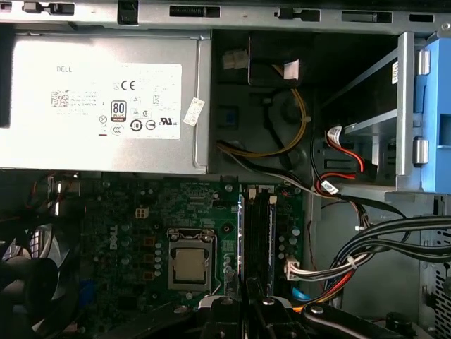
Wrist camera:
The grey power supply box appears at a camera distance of 0.157 meters.
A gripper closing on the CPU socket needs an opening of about 0.047 meters.
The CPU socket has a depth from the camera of 0.293 meters.
